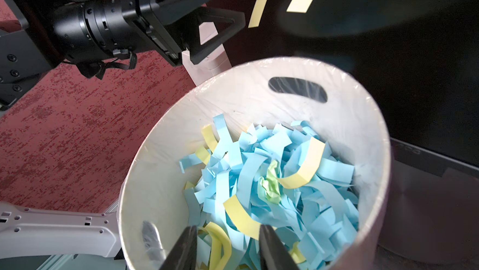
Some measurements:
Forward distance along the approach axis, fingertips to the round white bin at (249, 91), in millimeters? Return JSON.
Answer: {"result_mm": 234}
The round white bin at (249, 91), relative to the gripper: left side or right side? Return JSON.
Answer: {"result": "right"}
